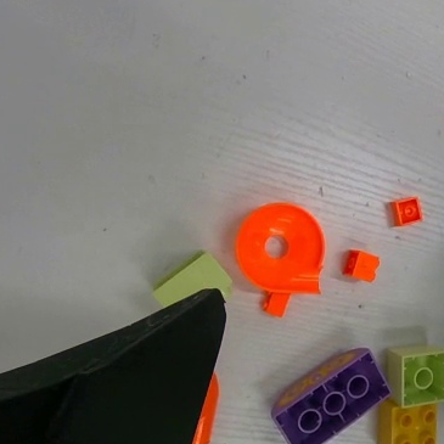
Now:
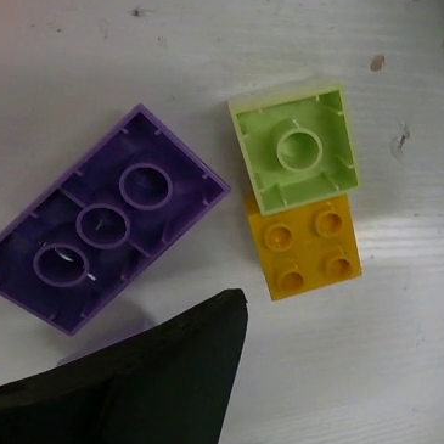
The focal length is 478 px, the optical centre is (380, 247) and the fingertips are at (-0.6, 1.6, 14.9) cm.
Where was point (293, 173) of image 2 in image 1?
[418, 388]
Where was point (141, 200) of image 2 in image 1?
[354, 392]
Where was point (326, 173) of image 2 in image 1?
[432, 390]
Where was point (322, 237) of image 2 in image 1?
[424, 424]
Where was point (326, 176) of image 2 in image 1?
[432, 392]
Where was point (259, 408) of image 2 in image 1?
out of view
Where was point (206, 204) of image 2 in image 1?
[380, 398]
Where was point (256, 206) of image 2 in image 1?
[399, 402]
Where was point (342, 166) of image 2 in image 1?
[440, 388]
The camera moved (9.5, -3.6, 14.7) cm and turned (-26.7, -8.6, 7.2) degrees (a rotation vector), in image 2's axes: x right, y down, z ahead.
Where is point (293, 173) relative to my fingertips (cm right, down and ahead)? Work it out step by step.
Same point in image 1: (418, 388)
Lens distortion: small
With the camera's turn undone = (418, 388) rotated by (26.7, 8.6, -7.2) degrees = (494, 151)
Disparity in x = 494 − 293 = 201 px
Pixels from centre = 494 − 380 = 114 px
Depth = (focal length × move right − pixels from centre × move ahead) / disparity = (478 × 9.5 − 114 × 14.7) / 201 = (4541 − 1675.8) / 201 = 2865.2 / 201 = 14.3 cm
Right of the camera = (x − centre x) × depth / focal length = (293 − 380) × 14.3 / 478 = -2.6 cm
Down from the camera = (y − centre y) × depth / focal length = (173 − 247) × 14.3 / 478 = -2.2 cm
Offset = (right, down, depth) − fingertips = (-2.6, -2.2, 14.3) − (-0.6, 1.6, 14.9) = (-2.0, -3.8, -0.6) cm
If I closed now, would that point be between the fingertips? no
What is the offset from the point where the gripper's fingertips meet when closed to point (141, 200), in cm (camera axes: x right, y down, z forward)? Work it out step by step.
Same point in image 1: (354, 392)
Lens distortion: small
With the camera's turn undone = (354, 392) rotated by (26.7, 8.6, -7.2) degrees = (431, 162)
Disparity in x = 431 − 141 = 290 px
Pixels from centre = 431 − 380 = 51 px
Depth = (focal length × move right − pixels from centre × move ahead) / disparity = (478 × 9.5 − 51 × 14.7) / 290 = (4541 − 749.7) / 290 = 3791.3 / 290 = 13.1 cm
Right of the camera = (x − centre x) × depth / focal length = (141 − 380) × 13.1 / 478 = -6.5 cm
Down from the camera = (y − centre y) × depth / focal length = (200 − 247) × 13.1 / 478 = -1.3 cm
Offset = (right, down, depth) − fingertips = (-6.5, -1.3, 13.1) − (-0.6, 1.6, 14.9) = (-5.9, -2.9, -1.8) cm
If I closed now, would that point be between the fingertips? no
